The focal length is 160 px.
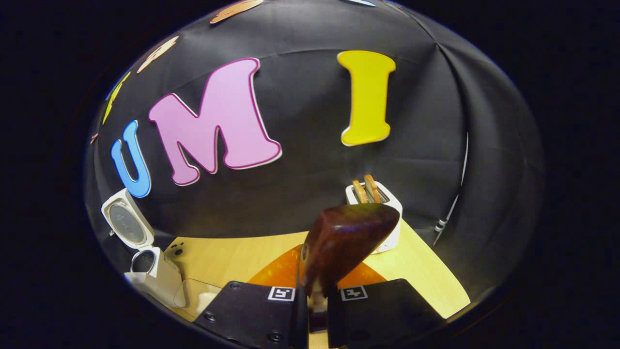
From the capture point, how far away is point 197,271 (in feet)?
1.191

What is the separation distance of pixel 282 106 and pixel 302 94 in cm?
5.4

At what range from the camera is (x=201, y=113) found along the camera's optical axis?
10.59 inches

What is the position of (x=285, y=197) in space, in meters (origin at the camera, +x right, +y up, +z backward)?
(-0.078, -0.062, -0.455)

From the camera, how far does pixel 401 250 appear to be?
0.353 m

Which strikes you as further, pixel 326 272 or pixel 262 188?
pixel 262 188

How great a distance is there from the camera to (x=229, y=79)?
24.4 centimetres

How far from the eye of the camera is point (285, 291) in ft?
0.195

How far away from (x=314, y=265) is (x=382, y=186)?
43.7 centimetres

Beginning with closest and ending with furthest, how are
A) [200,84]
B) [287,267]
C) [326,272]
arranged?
[326,272] → [287,267] → [200,84]

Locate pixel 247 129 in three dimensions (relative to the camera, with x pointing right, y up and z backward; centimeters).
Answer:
(-14.5, 12.6, -31.5)

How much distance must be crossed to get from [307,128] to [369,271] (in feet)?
1.128

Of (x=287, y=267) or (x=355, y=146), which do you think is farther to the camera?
(x=355, y=146)

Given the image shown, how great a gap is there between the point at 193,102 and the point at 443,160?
75.6 cm

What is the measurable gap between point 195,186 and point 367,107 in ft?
1.799

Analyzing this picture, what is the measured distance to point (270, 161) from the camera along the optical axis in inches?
14.31

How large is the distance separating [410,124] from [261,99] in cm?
41.8

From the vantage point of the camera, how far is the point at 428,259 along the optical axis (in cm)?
27.9

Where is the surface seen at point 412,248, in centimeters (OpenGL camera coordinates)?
(29.9, -23.5, -34.2)

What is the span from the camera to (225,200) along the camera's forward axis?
1.395 feet

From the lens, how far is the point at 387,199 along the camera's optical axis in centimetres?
37.9

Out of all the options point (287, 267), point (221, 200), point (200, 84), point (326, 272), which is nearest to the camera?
point (326, 272)

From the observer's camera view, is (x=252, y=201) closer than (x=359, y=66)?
No
